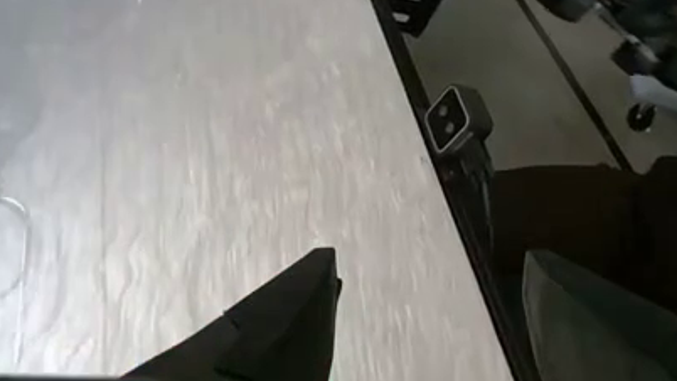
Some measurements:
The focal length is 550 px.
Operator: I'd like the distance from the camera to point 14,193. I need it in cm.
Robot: 31.1 centimetres
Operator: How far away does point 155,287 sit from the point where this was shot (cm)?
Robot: 30.9 centimetres
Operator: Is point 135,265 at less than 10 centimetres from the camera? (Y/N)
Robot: N
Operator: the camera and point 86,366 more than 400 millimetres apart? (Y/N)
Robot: N
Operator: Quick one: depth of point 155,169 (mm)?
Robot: 354 millimetres
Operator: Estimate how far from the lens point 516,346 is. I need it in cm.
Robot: 37.2 centimetres
